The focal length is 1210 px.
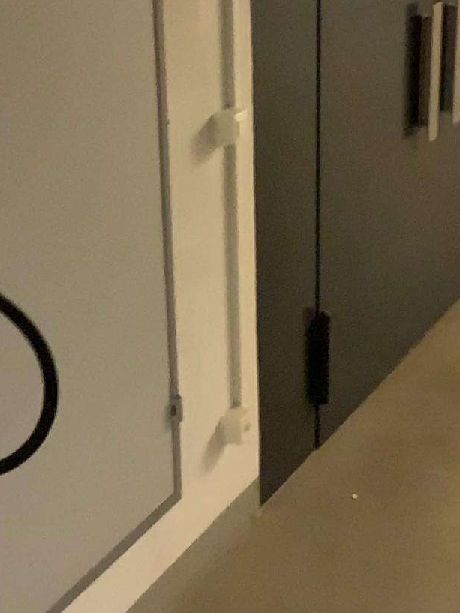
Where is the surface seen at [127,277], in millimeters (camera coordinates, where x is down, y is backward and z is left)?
(-62, -2537, 214)

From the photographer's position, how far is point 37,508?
7.89ft

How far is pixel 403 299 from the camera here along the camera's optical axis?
406 centimetres

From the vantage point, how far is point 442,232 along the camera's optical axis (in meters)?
4.36

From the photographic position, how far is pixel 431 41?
387 cm

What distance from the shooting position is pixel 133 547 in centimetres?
282

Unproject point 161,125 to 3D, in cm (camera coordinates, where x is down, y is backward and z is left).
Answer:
(-39, -256, 15)

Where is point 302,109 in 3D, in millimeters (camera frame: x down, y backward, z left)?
(-528, -3184, -192)

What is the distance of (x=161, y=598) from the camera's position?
9.77 feet

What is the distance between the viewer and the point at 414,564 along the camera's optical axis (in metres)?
3.11

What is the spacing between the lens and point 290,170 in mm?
3186

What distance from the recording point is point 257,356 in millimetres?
3199
